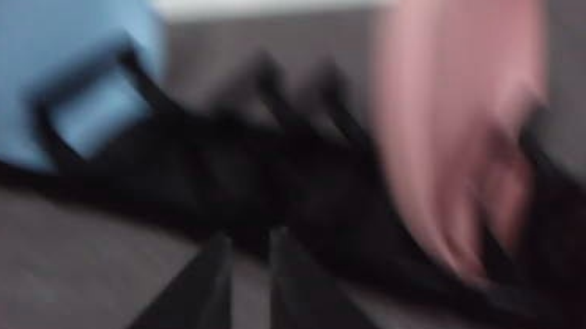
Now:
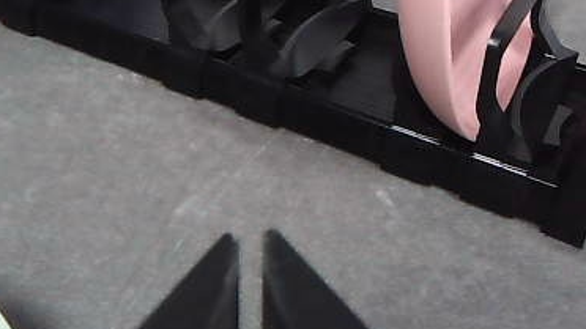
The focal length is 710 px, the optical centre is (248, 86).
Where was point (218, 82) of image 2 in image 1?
[243, 239]
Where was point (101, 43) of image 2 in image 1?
[136, 212]
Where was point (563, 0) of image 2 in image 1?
[557, 107]
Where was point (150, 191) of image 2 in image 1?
out of view
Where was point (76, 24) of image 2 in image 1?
[113, 197]
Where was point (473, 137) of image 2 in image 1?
[475, 274]
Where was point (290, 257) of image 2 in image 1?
on the gripper
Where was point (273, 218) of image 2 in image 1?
out of view
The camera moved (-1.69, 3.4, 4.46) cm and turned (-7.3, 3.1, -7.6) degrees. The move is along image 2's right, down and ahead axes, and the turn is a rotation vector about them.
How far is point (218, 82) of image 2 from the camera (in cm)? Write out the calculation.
In image 1: (243, 239)
Lens distortion: small
Corrected for the turn = (243, 239) rotated by (7.3, -3.1, 7.6) degrees = (191, 142)
Parallax in y = 142 − 82 = 60 px
Pixels from centre = 142 − 86 = 56 px
Depth = (focal length × move down − pixels from centre × move ahead) ÷ parallax = (710 × 3.4 − 56 × 4.46) ÷ 60 = (2414 − 249.76) ÷ 60 = 2164.24 ÷ 60 = 36.1 cm
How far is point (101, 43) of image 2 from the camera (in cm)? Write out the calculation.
In image 1: (136, 212)
Lens distortion: small
Corrected for the turn = (136, 212) rotated by (7.3, -3.1, 7.6) degrees = (88, 103)
Parallax in y = 103 − 43 = 60 px
Pixels from centre = 103 − 86 = 17 px
Depth = (focal length × move down − pixels from centre × move ahead) ÷ parallax = (710 × 3.4 − 17 × 4.46) ÷ 60 = (2414 − 75.82) ÷ 60 = 2338.18 ÷ 60 = 39.0 cm
